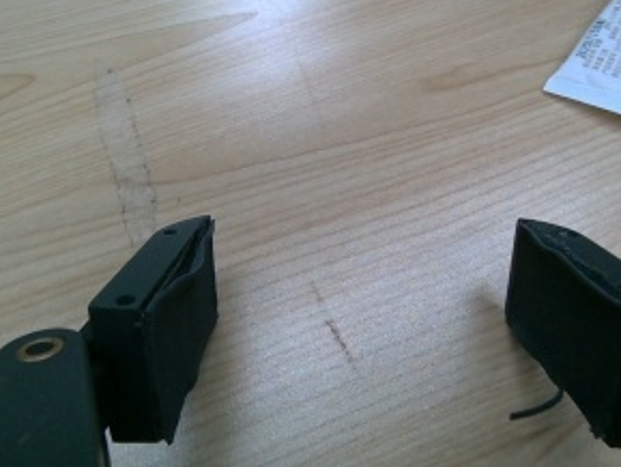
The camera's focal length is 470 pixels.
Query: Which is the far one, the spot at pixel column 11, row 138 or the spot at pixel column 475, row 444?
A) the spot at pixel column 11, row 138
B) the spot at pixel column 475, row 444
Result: A
